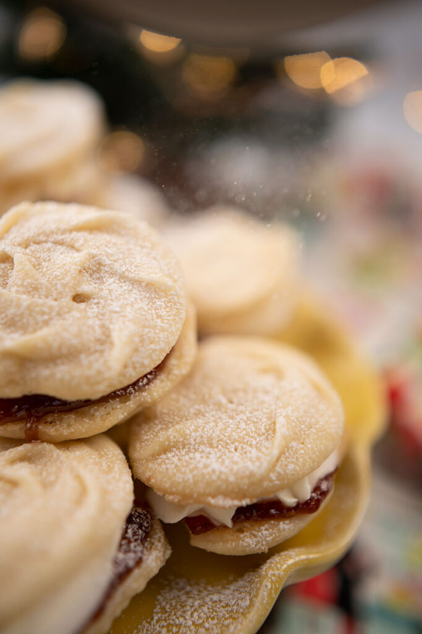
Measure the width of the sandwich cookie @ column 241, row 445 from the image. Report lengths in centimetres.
5.4 cm
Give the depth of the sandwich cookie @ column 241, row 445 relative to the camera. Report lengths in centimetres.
18.3 cm
